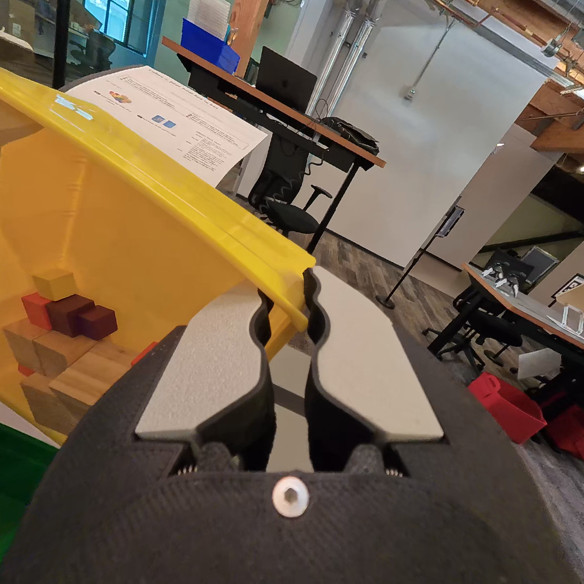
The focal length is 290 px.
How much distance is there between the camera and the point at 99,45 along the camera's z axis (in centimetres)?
474.0

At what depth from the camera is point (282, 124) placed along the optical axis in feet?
5.356

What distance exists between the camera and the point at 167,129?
51.2 centimetres

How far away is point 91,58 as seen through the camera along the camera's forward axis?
4.810 meters

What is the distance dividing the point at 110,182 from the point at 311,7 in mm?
4118

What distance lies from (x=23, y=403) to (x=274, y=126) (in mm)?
1614

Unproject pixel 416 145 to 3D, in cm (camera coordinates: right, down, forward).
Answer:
(171.0, -201.7, 407.7)

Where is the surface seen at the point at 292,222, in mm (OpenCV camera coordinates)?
(5, -549, 2322)

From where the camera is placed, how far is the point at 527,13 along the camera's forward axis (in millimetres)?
3215

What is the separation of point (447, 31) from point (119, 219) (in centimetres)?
491.8

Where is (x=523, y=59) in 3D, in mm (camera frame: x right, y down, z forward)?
(2724, -2733, 3512)

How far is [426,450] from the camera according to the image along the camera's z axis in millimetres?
61

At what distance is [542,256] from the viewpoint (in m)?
2.966

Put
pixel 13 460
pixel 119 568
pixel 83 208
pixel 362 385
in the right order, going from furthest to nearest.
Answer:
pixel 13 460 → pixel 83 208 → pixel 362 385 → pixel 119 568

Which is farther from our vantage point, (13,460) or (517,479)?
(13,460)

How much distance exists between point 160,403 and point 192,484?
0.023 metres

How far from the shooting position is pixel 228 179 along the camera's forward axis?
15.007 ft

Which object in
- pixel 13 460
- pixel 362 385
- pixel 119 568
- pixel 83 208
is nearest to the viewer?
pixel 119 568

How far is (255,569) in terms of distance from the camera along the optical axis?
0.041 metres

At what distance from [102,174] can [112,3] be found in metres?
6.517

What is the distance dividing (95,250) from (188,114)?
454 mm

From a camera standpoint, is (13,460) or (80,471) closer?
(80,471)
